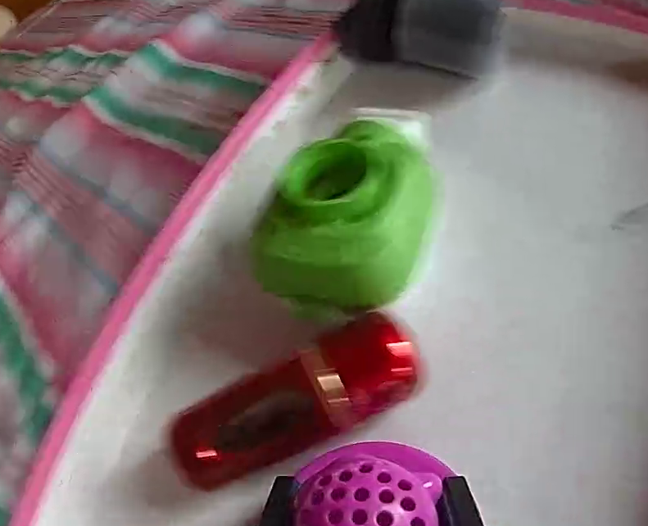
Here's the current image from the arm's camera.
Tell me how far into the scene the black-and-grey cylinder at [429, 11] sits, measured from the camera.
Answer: 197 millimetres from the camera.
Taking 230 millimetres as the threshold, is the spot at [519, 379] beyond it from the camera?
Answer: No
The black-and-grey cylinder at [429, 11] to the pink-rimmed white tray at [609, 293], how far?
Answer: roughly 140 millimetres
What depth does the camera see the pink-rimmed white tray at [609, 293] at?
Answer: I'd say 143 millimetres.
